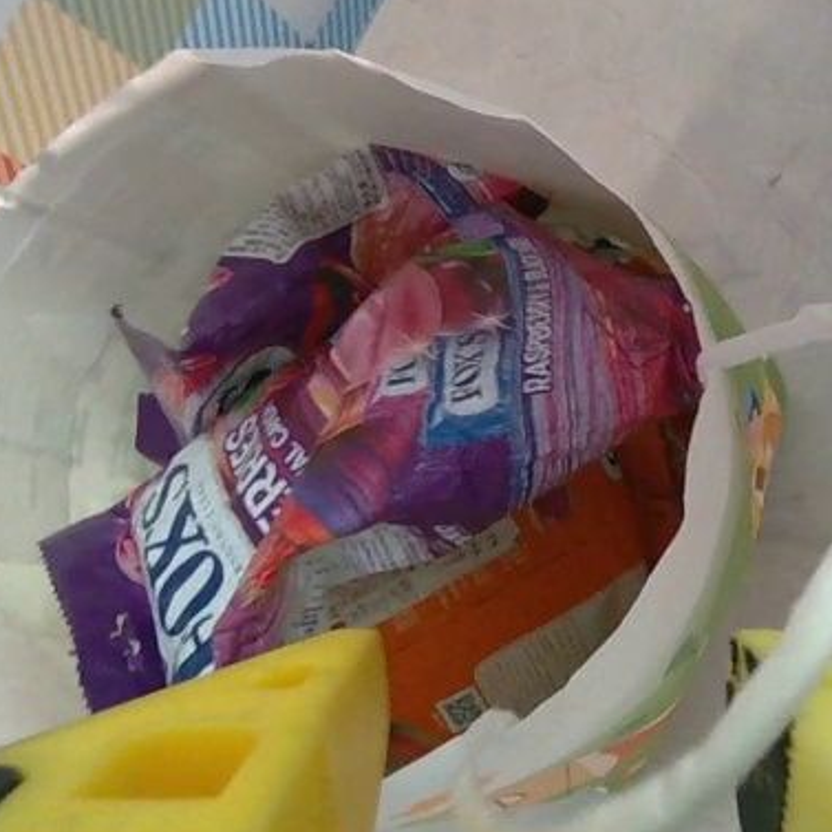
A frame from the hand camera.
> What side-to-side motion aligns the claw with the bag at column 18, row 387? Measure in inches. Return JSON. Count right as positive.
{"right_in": -6.5}
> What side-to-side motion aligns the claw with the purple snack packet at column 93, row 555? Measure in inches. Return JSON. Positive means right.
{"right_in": -4.8}
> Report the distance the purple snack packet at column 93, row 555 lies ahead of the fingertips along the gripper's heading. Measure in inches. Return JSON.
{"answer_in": 4.4}
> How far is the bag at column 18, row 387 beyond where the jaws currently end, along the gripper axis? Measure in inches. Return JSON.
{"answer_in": 6.5}
